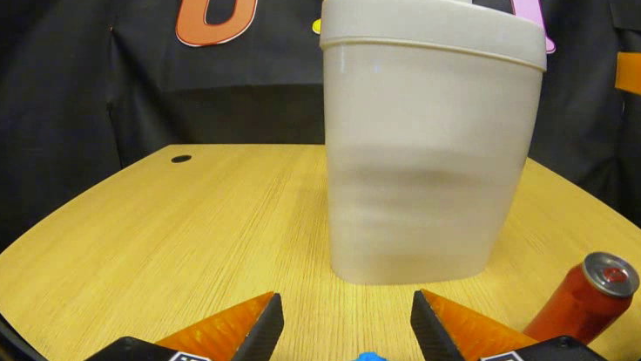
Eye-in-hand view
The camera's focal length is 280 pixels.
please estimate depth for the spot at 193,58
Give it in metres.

It's 0.669 m away.

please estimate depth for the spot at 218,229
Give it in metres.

It's 0.350 m away.

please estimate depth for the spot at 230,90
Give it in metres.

It's 0.697 m away.

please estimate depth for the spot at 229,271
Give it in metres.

It's 0.274 m away.

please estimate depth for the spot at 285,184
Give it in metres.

It's 0.494 m away.

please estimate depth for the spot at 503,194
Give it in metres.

It's 0.203 m away.

